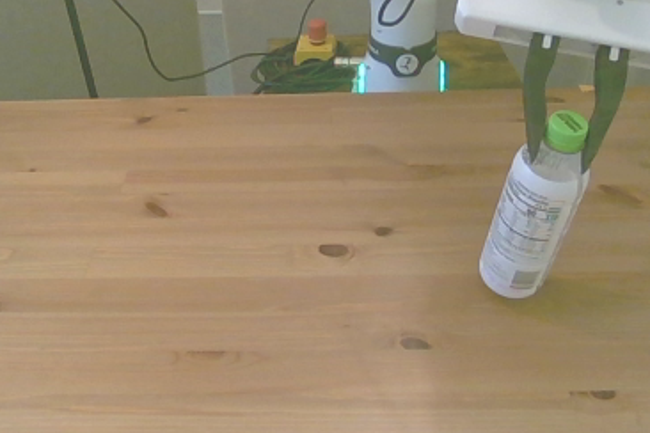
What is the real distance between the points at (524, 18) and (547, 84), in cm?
5.6
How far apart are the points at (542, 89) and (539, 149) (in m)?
0.049
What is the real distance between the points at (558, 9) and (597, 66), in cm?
5.3
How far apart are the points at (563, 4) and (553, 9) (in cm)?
0.9
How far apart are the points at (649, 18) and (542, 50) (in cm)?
8.2
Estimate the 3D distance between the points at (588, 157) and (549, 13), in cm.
11.7
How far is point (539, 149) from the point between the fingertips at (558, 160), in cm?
2.0
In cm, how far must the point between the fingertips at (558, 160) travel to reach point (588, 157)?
2.2
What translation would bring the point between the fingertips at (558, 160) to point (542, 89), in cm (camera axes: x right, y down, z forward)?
-1.0, -5.4, 0.7
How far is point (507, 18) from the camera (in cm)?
54.9
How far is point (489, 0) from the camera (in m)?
0.555
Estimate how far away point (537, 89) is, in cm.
53.5
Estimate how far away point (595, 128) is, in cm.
52.0
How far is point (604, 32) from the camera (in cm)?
53.4
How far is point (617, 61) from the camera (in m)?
0.533
